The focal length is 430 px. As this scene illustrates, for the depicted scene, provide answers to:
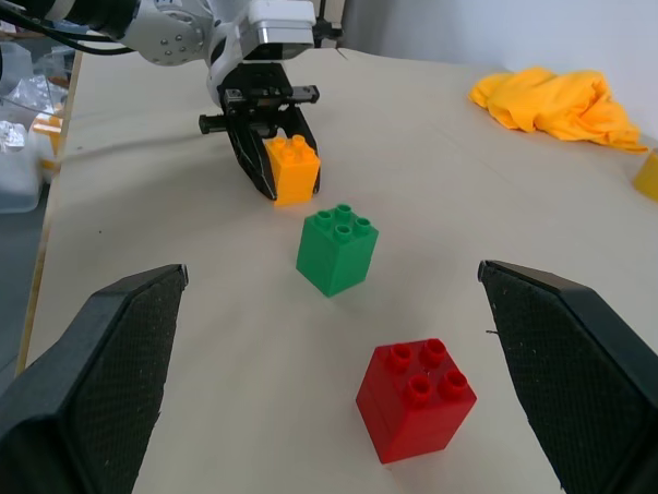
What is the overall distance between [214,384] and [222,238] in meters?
0.112

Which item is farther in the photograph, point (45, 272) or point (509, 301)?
point (45, 272)

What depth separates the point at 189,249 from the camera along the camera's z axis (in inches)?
10.30

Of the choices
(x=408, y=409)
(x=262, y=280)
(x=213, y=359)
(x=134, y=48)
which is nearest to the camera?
(x=408, y=409)

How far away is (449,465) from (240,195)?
0.222m

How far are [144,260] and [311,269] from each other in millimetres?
97

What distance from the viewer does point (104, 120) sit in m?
0.382

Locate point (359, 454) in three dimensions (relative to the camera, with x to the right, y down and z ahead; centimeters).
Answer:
(1.2, 8.4, 17.6)

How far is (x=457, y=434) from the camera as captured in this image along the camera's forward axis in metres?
0.191

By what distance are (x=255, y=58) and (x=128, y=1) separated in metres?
0.092

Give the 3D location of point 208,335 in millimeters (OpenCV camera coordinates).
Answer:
(-59, 43, 211)

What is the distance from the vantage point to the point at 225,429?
0.173m

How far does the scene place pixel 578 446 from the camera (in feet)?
0.229

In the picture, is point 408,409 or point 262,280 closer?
point 408,409

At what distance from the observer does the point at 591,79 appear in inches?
23.59

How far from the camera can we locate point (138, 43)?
0.311m

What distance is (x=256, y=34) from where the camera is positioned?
0.883 ft

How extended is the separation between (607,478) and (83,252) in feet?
0.845

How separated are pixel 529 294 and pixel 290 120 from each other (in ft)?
0.978

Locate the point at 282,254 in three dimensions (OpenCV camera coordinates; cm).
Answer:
(-3.0, 0.5, 27.4)

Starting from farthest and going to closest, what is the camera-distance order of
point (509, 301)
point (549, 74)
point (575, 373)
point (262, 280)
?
point (549, 74) > point (262, 280) > point (509, 301) > point (575, 373)

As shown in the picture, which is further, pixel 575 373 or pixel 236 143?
pixel 236 143

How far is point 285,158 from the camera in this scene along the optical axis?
297mm
